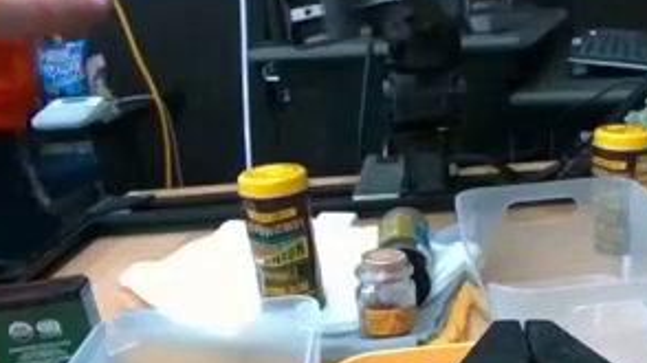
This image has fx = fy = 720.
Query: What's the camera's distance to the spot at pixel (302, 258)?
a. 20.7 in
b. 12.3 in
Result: a.
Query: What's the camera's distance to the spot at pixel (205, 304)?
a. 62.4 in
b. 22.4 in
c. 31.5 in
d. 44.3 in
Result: b.
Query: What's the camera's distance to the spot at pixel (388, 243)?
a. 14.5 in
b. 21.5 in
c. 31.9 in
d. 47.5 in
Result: b.
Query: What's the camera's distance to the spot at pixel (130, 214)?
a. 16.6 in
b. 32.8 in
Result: b.
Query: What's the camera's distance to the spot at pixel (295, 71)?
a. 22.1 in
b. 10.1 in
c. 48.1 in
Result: c.
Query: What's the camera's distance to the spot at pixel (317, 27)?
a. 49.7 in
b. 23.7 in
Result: b.
